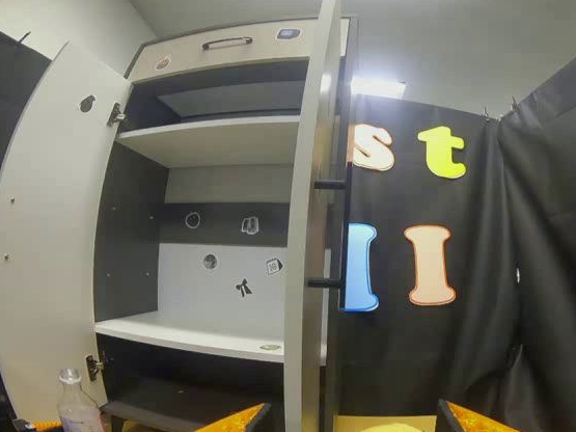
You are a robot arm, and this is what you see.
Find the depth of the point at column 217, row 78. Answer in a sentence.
I'd say 70.3 centimetres.

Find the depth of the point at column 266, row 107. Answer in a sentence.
I'd say 83.9 centimetres.

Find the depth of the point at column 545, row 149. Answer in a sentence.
I'd say 82.3 centimetres.

